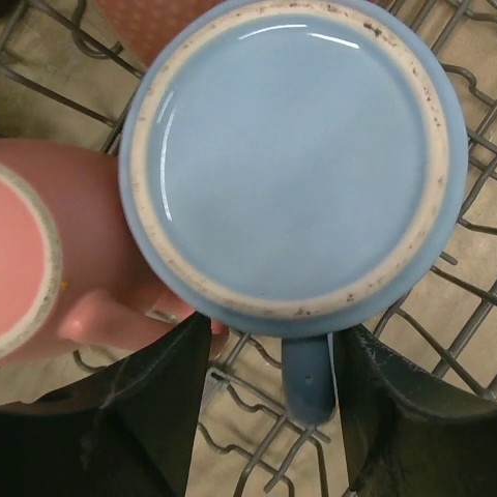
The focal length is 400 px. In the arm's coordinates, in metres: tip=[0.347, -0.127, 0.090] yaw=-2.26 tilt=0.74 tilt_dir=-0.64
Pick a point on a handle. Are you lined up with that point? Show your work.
Handle: pixel (308, 380)
Spot straight below the gripper: (271, 319)
Error right in the picture ≈ 0.013 m
Error up in the picture ≈ -0.011 m
Picture right, in the arm's axes = (cos(yaw), sin(yaw)) = (cos(-2.26), sin(-2.26)) = (-0.636, -0.772)
Picture up, in the arm's axes = (-sin(yaw), cos(yaw)) = (0.772, -0.636)
Move = error right × picture right + error up × picture up = 0.013 × (-0.636, -0.772) + (-0.011) × (0.772, -0.636) = (-0.017, -0.003) m
Target = tip + move = (0.347, -0.127) + (-0.017, -0.003) = (0.330, -0.130) m
Distance to move = √((-0.017)² + (-0.003)²) = 0.017 m
Lined up (within 0.02 m)? 0.017 < 0.02, so yes
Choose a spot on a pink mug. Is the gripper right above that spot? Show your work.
Pink mug: pixel (55, 279)
Spot straight below the gripper: (271, 319)
Error right in the picture ≈ -0.053 m
Error up in the picture ≈ 0.022 m
Picture right, in the arm's axes = (cos(yaw), sin(yaw)) = (cos(-2.26), sin(-2.26)) = (-0.636, -0.772)
Picture up, in the arm's axes = (-sin(yaw), cos(yaw)) = (0.772, -0.636)
Move = error right × picture right + error up × picture up = -0.053 × (-0.636, -0.772) + 0.022 × (0.772, -0.636) = (0.051, 0.027) m
Target = tip + move = (0.347, -0.127) + (0.051, 0.027) = (0.398, -0.100) m
Distance to move = √(0.051² + 0.027²) = 0.058 m
Lined up (within 0.02 m)? 0.058 ≥ 0.02, so no
